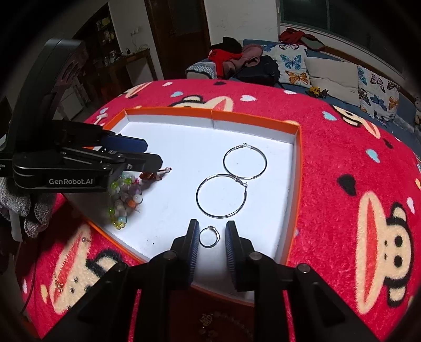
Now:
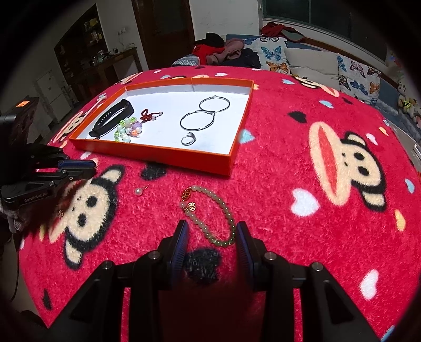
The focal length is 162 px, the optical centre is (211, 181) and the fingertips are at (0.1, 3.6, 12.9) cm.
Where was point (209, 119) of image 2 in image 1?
[239, 195]
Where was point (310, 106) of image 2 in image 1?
[359, 165]
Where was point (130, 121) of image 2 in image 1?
[125, 184]
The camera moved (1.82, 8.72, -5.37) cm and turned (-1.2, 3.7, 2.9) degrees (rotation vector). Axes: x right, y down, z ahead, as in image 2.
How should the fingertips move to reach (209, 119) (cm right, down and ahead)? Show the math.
Same point in image 1: (239, 195)
Lens distortion: small
Without the rotation = (239, 195) rotated by (1.2, -3.7, -2.9) degrees = (229, 190)
Disparity in y = 190 - 119 = 71 px
Pixels from centre = 190 - 181 = 9 px
Depth = (focal length · move down - pixels from centre · move ahead) / disparity = (162 · 8.72 - 9 · (-5.37)) / 71 = (1412.64 - (-48.33)) / 71 = 1460.97 / 71 = 20.6 cm
Right of the camera ≈ -0.3 cm
Down from the camera ≈ -8.4 cm
From the fingertips = (right, down, depth) - fingertips = (-0.3, -8.4, 20.6) - (0.1, 3.6, 12.9) = (-0.4, -12.0, 7.7) cm
Between the fingers? no
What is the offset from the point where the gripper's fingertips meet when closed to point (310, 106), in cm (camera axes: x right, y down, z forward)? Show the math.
Same point in image 1: (359, 165)
Lens distortion: too large to triangulate
Estimated depth ≈ 20.9 cm
Right of the camera ≈ 16.2 cm
Down from the camera ≈ -12.3 cm
From the fingertips = (right, down, depth) - fingertips = (16.2, -12.3, 20.9) - (0.1, 3.6, 12.9) = (16.1, -15.9, 8.0) cm
Between the fingers? no
